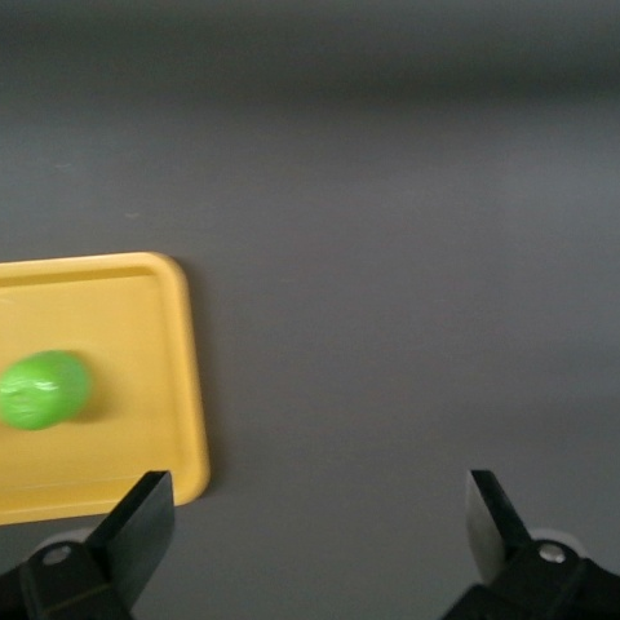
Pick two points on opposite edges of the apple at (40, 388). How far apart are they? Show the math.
Physical span ≈ 7.0 cm
Edges: (29, 357), (53, 423)
Apparent span = √((53 - 29)² + (423 - 357)²) = 70 px
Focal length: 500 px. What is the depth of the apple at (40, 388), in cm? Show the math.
Depth = focal length · physical span / apparent span = 500 · 7.0 / 70 = 50.0 cm
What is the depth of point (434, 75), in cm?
52.1
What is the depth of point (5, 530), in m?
0.541
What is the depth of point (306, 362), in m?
0.544
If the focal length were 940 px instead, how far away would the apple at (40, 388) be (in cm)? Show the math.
Depth = focal length · physical span / apparent span = 940 · 7.0 / 70 = 94.0 cm
